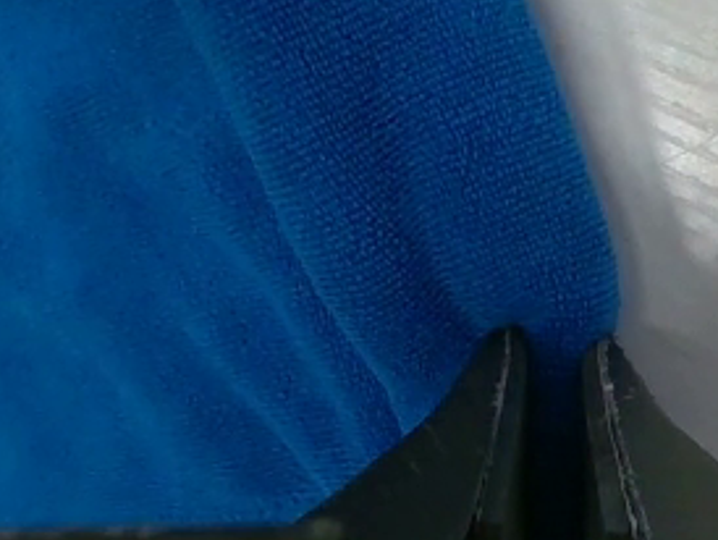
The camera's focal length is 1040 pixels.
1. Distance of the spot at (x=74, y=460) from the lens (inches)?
9.1
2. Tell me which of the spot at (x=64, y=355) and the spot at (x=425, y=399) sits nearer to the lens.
spot at (x=425, y=399)
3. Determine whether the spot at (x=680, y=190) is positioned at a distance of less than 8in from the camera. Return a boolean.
true
